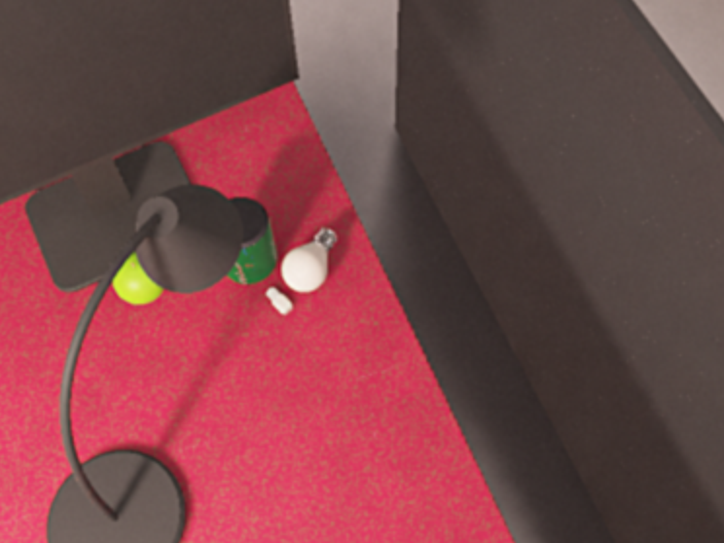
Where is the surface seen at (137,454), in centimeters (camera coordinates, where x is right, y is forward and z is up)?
(-26.5, 104.8, -21.5)

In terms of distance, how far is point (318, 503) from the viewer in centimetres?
103.7

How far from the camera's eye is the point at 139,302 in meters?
1.123

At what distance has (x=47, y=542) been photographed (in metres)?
1.009

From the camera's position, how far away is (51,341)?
1131 mm

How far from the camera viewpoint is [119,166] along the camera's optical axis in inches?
48.60

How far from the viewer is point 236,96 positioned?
1.114 m

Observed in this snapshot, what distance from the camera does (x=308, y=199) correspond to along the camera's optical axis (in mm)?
1217

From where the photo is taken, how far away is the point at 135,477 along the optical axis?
1.036 metres

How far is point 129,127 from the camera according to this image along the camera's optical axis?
1066 millimetres
